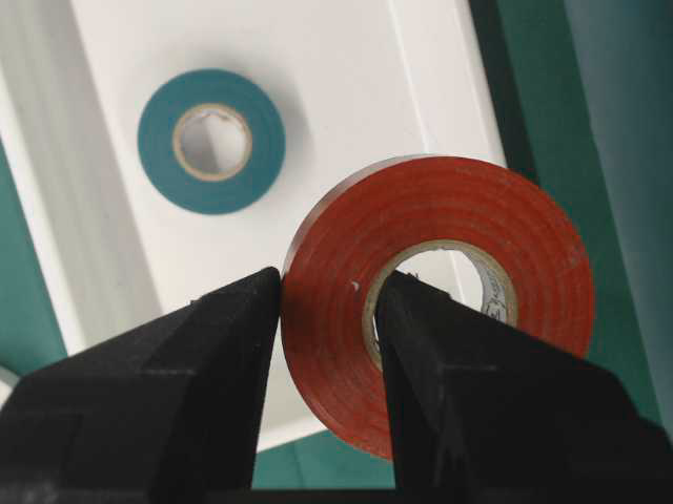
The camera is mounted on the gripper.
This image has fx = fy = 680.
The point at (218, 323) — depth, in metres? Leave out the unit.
0.113
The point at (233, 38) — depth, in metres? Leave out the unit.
0.348
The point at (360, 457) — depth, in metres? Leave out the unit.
0.376
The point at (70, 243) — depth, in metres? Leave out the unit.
0.312
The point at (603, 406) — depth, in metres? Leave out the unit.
0.080
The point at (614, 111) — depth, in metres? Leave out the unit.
0.392
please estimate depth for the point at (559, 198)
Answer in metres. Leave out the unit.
0.389
